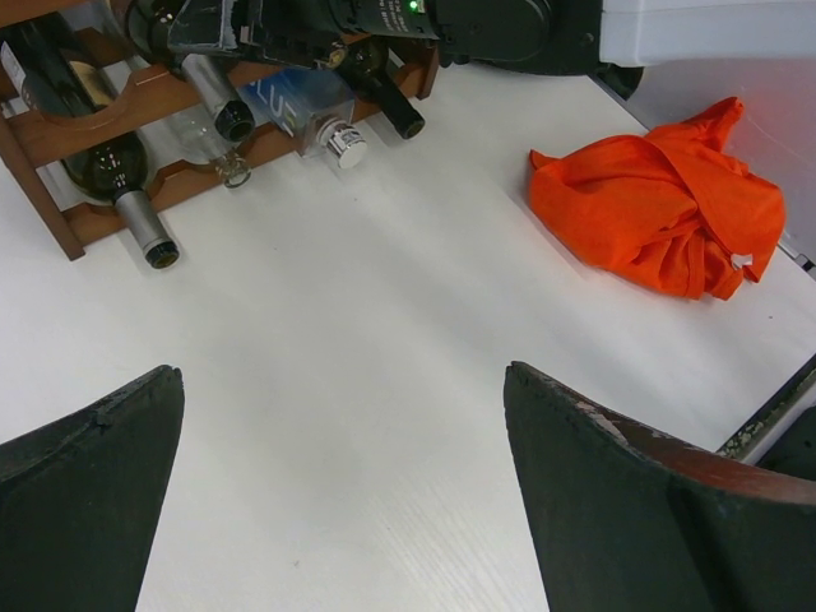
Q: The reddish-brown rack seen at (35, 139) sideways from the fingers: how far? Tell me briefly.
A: That's 222 millimetres to the left.
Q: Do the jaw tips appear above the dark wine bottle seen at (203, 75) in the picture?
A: No.
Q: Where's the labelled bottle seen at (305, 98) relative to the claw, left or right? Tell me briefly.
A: Left for the labelled bottle seen at (305, 98).
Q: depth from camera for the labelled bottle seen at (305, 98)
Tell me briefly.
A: Maybe 507 millimetres.
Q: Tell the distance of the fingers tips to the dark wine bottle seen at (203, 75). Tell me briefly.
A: Distance is 338 millimetres.
